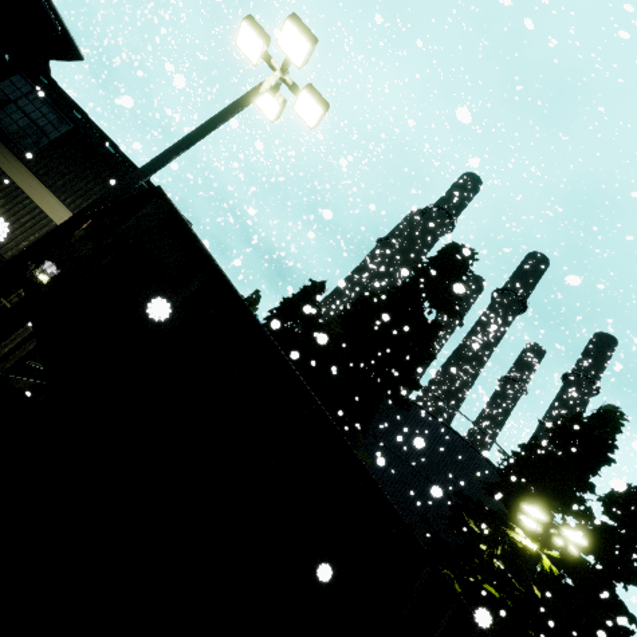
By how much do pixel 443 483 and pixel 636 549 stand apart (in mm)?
8422

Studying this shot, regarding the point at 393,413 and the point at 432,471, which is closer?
the point at 432,471

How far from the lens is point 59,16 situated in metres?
2.45

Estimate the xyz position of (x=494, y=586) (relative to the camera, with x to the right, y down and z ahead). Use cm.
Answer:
(689, 1057, 1740)

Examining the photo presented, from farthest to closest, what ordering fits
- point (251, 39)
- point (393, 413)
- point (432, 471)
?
point (393, 413)
point (432, 471)
point (251, 39)

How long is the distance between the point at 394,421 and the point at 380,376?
4432mm

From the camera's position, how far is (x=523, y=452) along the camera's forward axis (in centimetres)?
1751

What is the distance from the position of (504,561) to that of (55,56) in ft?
69.5

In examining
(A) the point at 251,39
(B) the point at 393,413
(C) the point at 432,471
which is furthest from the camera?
(B) the point at 393,413

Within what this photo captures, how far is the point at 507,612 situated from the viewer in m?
14.7

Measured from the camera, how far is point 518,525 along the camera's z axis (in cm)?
1711

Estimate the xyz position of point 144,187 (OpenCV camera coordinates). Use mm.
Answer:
(-5003, -3760, 12007)

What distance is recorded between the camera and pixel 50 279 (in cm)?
292

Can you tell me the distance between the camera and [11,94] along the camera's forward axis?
11159 mm

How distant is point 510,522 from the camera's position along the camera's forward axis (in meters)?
16.5

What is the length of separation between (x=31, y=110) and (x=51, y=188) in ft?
7.81

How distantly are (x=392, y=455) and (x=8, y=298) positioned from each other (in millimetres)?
19053

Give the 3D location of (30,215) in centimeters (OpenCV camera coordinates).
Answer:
(-750, -268, 1069)

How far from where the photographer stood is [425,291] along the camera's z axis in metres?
21.6

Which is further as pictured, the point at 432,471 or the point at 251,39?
the point at 432,471

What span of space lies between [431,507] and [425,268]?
39.6ft

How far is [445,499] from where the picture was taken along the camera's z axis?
74.0 ft
